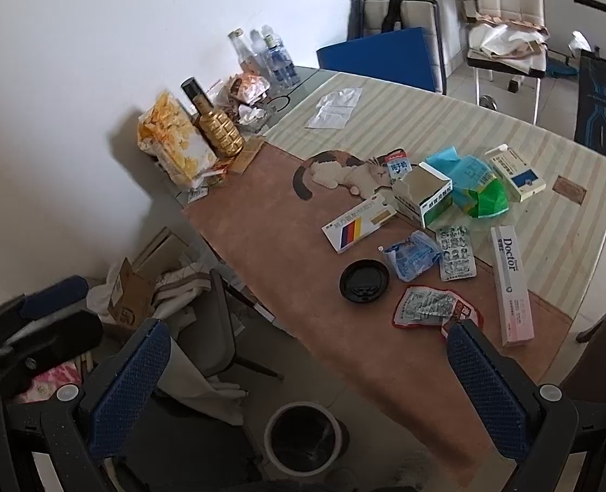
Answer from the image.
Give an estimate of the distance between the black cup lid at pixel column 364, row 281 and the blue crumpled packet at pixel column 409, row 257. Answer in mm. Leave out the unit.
92
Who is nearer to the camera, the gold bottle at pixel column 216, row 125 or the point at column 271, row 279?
point at column 271, row 279
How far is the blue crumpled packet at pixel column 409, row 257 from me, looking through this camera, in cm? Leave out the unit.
56.9
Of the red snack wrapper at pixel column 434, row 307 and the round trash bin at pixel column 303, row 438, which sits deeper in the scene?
round trash bin
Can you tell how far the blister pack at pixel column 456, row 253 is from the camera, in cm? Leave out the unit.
55.1
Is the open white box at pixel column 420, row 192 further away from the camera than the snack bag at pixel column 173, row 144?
No
